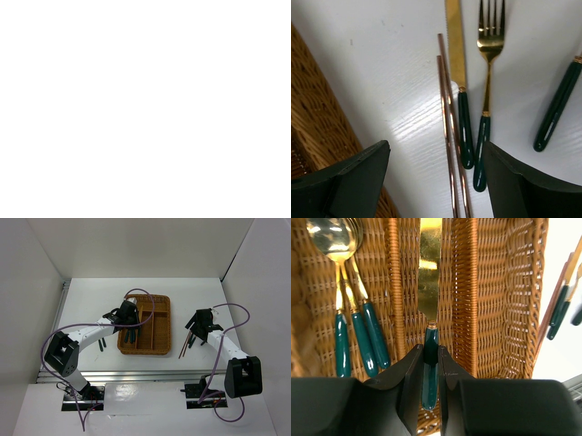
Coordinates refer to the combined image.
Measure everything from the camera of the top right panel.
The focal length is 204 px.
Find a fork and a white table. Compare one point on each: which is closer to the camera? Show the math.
Fork: pixel (489, 28), depth ≈ 18.3 cm
White table: pixel (401, 75), depth ≈ 22.1 cm
Comparison: 18.3 < 22.1
Closer to the camera: fork
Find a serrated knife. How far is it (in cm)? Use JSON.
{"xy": [464, 132], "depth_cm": 20.8}
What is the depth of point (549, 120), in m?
0.177
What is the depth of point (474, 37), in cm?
19.0
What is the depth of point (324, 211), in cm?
7.0
